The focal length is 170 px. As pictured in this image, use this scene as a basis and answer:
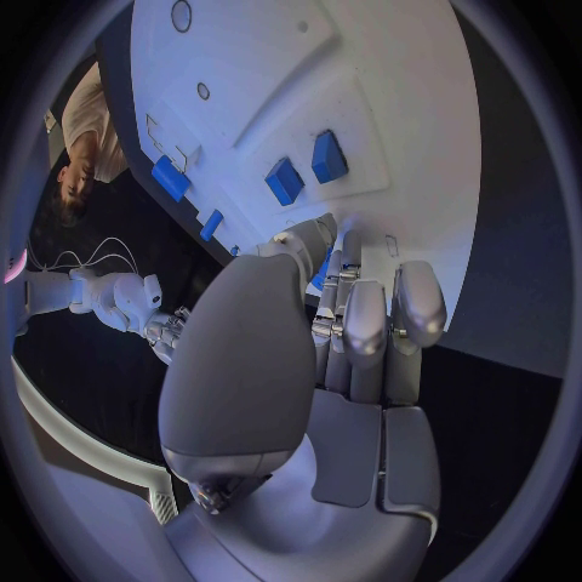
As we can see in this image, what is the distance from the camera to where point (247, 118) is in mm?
83

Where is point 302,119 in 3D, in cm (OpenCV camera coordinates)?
(0.5, -7.7, 7.3)

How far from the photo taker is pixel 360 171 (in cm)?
8.1

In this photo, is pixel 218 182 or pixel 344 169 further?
pixel 218 182

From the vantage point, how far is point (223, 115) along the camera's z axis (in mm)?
87

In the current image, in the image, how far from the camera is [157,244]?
23.18 inches

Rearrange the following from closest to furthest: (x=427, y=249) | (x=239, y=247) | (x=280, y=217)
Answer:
(x=427, y=249) → (x=280, y=217) → (x=239, y=247)

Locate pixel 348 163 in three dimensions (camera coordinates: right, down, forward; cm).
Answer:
(3.1, -5.9, 8.0)

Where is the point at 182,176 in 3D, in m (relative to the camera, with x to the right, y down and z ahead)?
(-0.167, -0.139, 0.193)

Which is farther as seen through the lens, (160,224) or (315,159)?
(160,224)

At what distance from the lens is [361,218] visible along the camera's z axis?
0.370ft

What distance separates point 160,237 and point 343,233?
0.81 metres

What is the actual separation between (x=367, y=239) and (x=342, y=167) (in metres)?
0.06

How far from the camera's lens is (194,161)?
0.15 m

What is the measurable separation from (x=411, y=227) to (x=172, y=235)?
84.7 centimetres

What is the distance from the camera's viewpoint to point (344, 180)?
9.0 centimetres

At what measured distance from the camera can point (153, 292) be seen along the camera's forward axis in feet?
0.88

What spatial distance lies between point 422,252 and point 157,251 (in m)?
0.89

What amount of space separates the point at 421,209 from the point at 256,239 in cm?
20.1

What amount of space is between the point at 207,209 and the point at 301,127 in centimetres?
20.6

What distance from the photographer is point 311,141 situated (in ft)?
0.27

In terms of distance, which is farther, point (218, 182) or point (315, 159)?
point (218, 182)

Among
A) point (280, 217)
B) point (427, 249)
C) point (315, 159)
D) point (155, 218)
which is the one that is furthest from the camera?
point (155, 218)
